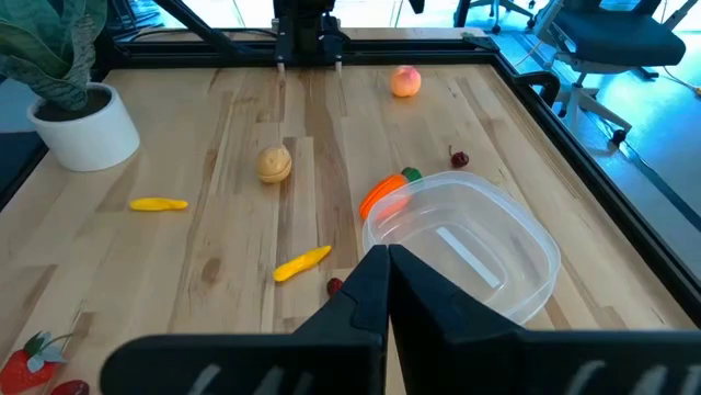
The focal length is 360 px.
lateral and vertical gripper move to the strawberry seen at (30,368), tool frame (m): 0.263 to the left, 0.162 down
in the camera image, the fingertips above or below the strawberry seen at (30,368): above
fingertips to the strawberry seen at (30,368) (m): 0.330
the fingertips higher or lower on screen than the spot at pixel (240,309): higher
